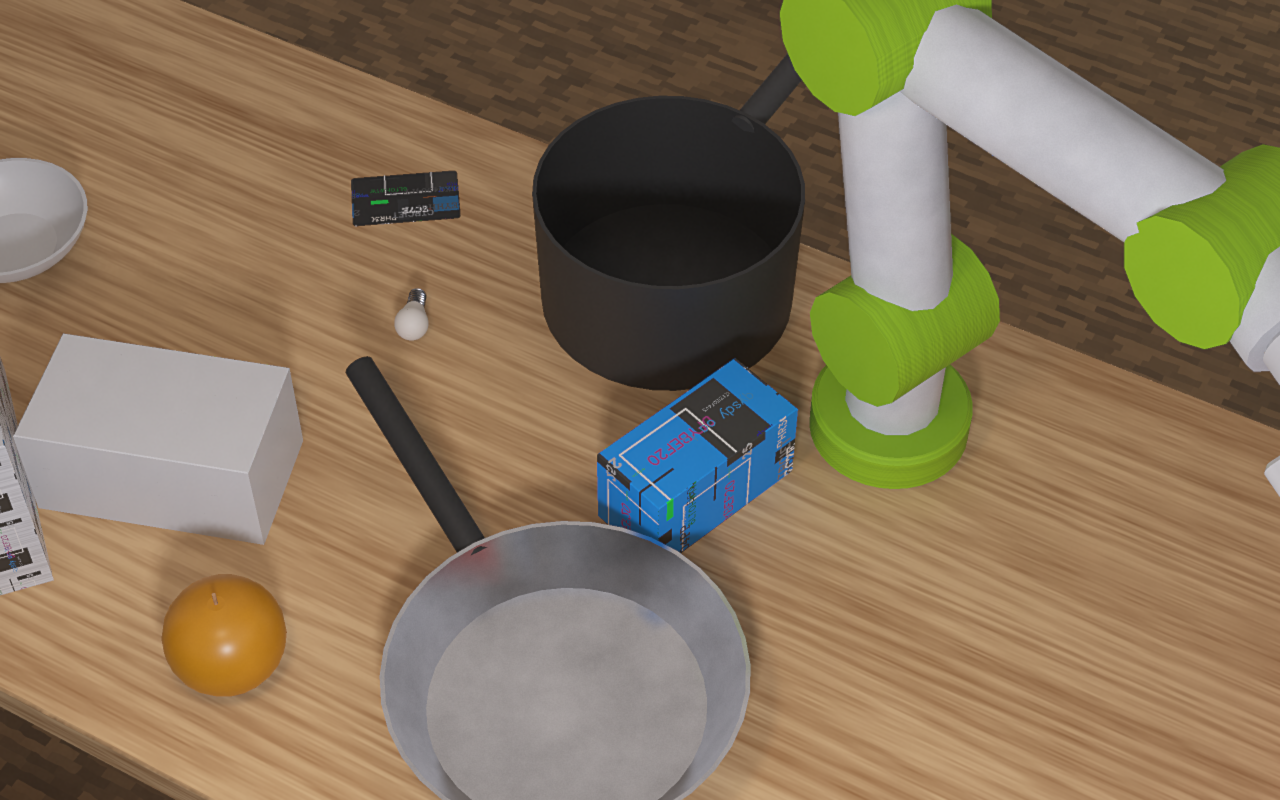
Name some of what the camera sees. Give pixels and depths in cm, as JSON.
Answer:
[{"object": "pot", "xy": [670, 228], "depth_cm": 170.2}, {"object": "pan", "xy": [554, 653], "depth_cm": 144.9}]

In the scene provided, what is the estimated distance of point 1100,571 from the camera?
1.50 metres

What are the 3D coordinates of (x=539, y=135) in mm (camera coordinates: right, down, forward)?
(-137, -361, 2939)

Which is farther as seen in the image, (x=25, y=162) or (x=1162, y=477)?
(x=25, y=162)

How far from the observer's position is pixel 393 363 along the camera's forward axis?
1.62 meters

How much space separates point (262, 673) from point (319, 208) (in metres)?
0.46

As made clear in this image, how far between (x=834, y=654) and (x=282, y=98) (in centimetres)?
69.8

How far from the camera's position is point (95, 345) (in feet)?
4.98

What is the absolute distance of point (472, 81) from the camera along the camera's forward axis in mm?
3008

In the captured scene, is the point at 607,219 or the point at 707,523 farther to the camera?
the point at 607,219

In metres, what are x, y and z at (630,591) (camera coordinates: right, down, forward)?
(-0.007, 0.131, 1.475)

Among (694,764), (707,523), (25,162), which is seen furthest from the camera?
(25,162)

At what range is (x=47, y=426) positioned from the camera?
1.47m

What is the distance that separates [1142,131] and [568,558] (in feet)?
1.58

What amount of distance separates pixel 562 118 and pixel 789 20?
1655 millimetres

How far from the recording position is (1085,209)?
1.30 metres

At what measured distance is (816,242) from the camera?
281.2 centimetres

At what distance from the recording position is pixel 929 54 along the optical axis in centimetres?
129.1
